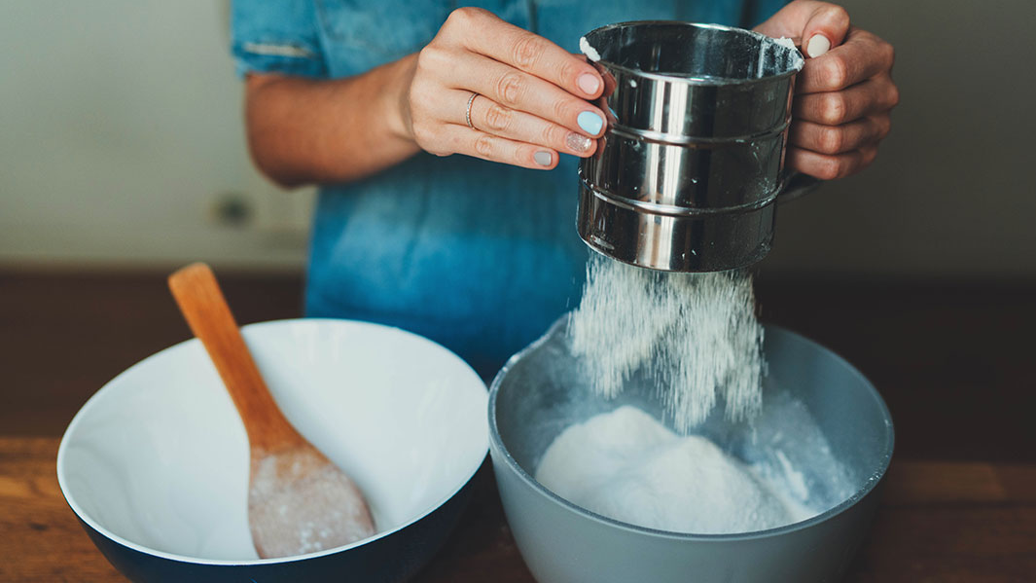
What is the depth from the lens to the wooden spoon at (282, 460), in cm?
82.3
